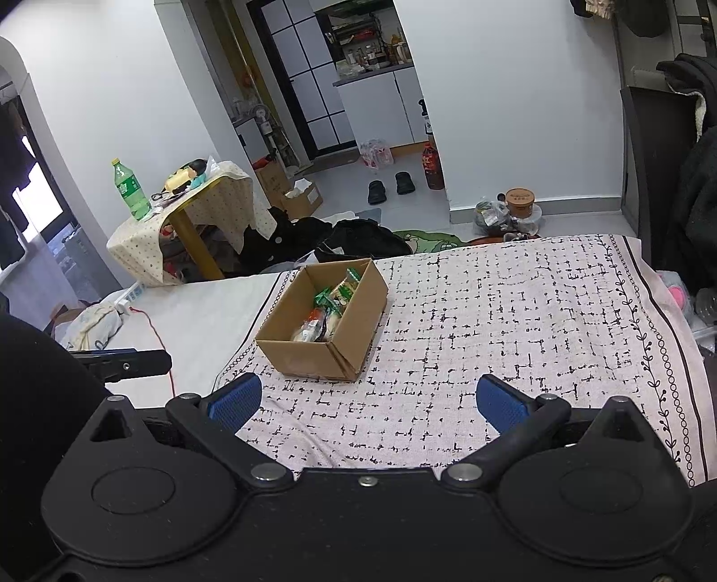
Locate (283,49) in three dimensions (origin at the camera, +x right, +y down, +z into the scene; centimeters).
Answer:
(-82.2, -239.0, 253.5)

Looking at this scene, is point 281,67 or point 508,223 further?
point 281,67

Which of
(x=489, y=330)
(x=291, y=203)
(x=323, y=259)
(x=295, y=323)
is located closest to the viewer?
(x=489, y=330)

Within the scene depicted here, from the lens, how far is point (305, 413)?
49.2 centimetres

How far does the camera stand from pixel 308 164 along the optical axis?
327.1 cm

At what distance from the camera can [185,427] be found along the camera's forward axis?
0.219ft

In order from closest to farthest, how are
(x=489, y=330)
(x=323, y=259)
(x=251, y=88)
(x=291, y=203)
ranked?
(x=489, y=330) < (x=323, y=259) < (x=291, y=203) < (x=251, y=88)

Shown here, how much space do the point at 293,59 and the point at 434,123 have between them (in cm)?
224.9

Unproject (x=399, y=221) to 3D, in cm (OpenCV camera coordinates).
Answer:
(17.1, -40.3, 178.6)

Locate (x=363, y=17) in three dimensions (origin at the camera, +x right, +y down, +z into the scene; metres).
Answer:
(-0.042, -2.434, 2.172)

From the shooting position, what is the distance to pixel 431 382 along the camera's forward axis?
1.534 ft

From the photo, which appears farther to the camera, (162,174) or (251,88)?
(251,88)

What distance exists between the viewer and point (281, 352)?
514 millimetres

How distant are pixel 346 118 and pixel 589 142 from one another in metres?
2.421

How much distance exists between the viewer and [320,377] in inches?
21.62

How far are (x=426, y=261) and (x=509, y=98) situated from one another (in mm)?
1007

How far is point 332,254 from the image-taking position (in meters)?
1.302

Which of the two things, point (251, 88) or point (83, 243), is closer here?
point (83, 243)

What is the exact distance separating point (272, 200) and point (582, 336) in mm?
2041

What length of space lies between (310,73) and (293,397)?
3189 millimetres

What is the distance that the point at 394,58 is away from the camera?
2181 millimetres

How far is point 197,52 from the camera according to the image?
1365 mm

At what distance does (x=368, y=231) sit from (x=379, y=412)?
3.491 ft
